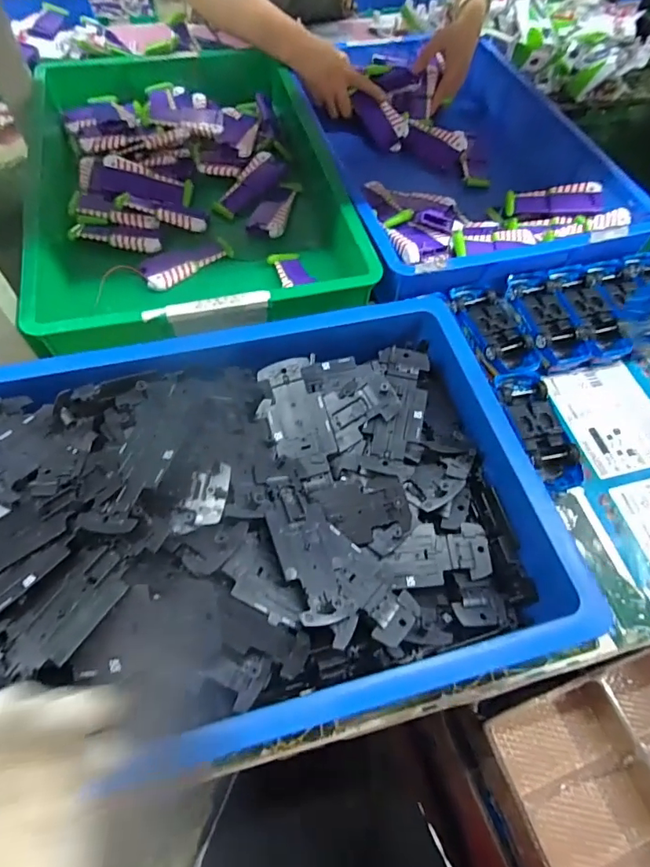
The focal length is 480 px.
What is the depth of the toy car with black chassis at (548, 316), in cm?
56.7
